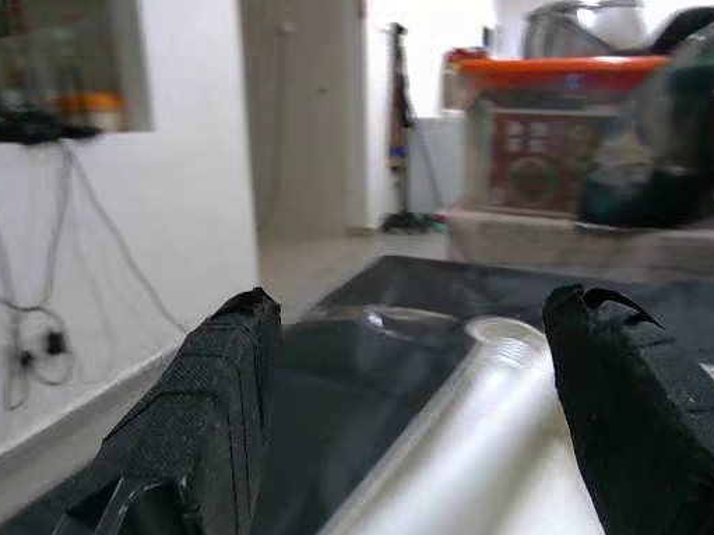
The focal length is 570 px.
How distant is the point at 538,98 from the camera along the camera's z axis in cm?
97.5

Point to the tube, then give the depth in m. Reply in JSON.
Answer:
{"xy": [453, 472], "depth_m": 0.262}

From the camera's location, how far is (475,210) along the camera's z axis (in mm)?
1070

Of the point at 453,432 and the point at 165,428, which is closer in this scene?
the point at 165,428

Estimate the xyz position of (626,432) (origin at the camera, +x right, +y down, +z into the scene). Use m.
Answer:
(0.036, 0.022, 0.075)

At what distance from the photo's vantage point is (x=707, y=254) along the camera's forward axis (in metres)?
0.897

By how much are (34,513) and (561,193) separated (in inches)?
35.64

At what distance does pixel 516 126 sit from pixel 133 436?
3.349 ft

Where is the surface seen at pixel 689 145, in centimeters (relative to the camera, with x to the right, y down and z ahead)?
(55.3, -20.2, 92.7)

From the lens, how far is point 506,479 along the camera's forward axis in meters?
0.277

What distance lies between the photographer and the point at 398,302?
615 millimetres

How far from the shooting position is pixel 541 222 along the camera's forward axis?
0.998 meters

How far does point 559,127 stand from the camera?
0.971 metres

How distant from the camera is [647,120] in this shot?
2.997ft

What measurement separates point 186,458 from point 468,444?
240 millimetres

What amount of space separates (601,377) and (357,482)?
11.21 inches

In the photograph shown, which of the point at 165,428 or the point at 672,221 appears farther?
the point at 672,221

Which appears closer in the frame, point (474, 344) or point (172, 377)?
point (172, 377)
